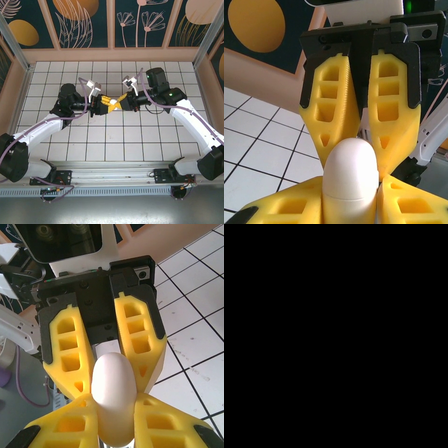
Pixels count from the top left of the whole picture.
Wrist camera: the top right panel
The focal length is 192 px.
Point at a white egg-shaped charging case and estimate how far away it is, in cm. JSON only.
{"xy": [350, 169], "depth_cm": 6.8}
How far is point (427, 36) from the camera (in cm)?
12.7
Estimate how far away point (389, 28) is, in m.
0.115
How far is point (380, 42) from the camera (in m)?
0.110
